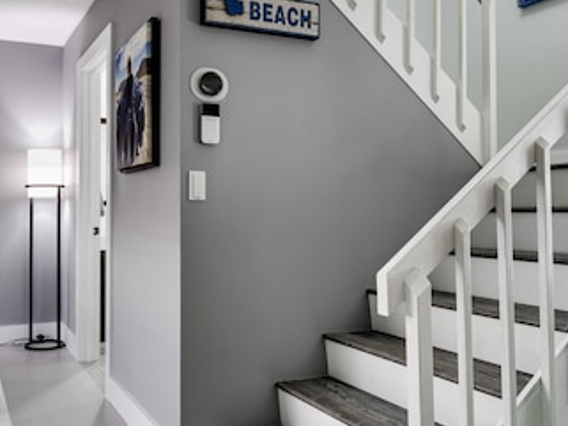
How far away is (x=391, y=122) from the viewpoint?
2896 mm

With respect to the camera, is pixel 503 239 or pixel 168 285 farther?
pixel 168 285

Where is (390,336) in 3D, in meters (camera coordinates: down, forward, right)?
(0.55, 2.72, 0.45)

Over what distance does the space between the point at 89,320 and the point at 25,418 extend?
4.02 ft

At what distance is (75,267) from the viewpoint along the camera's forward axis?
411cm

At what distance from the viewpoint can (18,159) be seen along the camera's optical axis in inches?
180

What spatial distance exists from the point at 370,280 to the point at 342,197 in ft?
1.40

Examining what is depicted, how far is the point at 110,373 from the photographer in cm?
327

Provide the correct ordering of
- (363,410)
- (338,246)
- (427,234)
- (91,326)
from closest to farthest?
1. (427,234)
2. (363,410)
3. (338,246)
4. (91,326)

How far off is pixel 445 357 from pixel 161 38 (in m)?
1.79

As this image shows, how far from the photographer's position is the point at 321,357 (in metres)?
2.71

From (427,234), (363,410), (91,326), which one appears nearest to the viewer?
(427,234)

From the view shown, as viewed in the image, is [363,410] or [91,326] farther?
[91,326]

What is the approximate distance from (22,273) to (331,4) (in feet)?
11.1

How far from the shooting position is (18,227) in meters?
4.58

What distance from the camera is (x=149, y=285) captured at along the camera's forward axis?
2692 mm

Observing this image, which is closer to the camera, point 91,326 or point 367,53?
point 367,53

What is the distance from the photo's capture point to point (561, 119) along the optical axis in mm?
1839

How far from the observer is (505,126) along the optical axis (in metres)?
4.17

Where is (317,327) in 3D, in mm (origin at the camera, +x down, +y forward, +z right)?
(520, 2700, 136)

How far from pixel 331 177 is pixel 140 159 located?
898mm

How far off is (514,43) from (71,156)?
323 cm

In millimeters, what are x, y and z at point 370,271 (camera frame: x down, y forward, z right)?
(274, 2851, 388)
